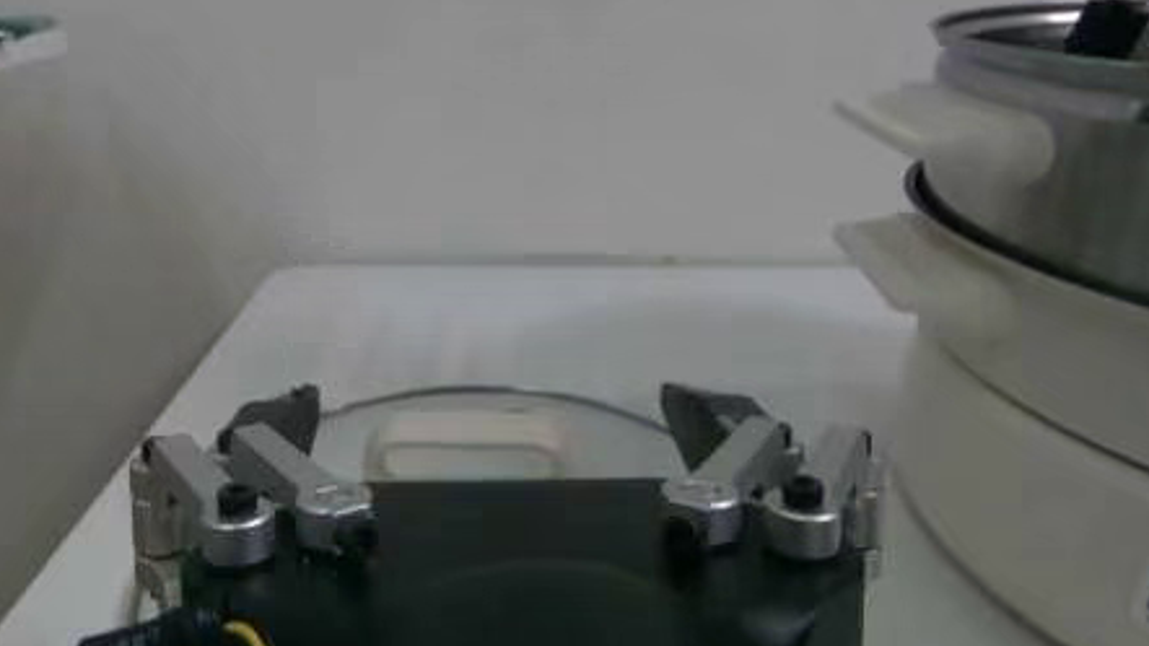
1. Length of the handle at pixel (945, 128) (longest side)? (Unit: inches)
2.9 inches
